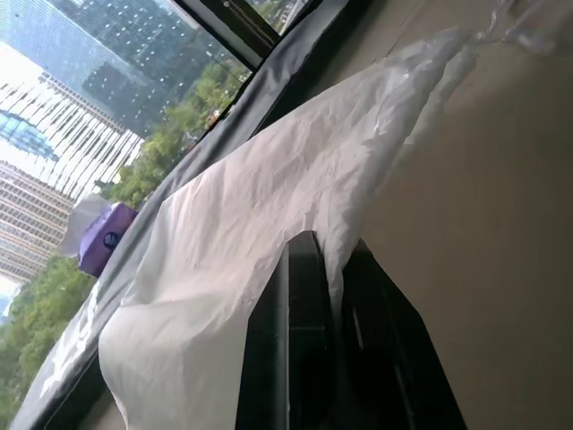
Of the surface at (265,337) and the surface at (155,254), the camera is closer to the surface at (265,337).
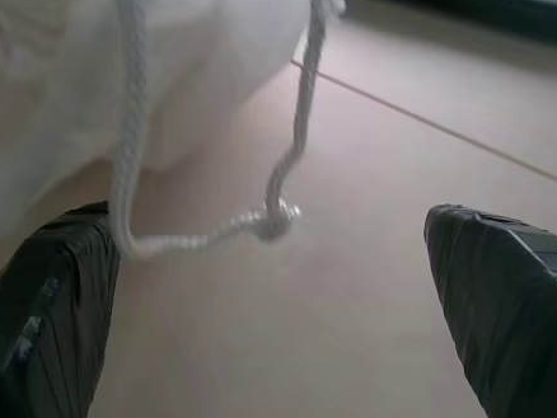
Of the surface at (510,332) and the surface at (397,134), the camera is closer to the surface at (510,332).
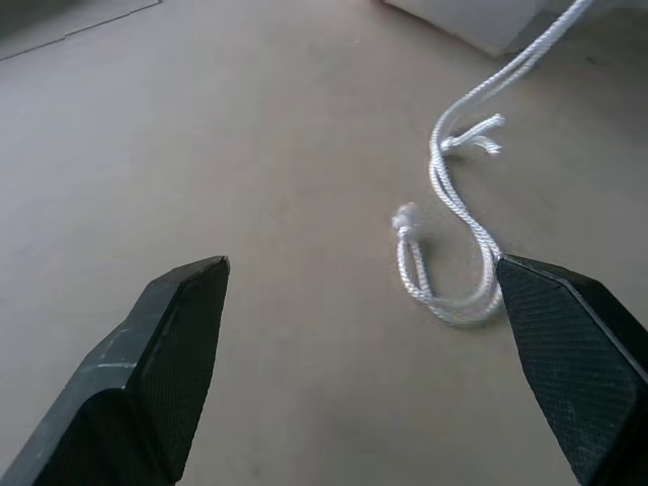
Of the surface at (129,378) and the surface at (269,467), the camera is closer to the surface at (129,378).
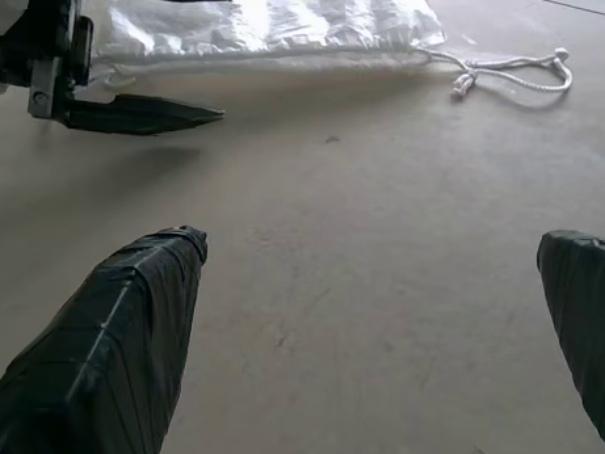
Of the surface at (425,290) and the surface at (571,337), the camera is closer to the surface at (571,337).
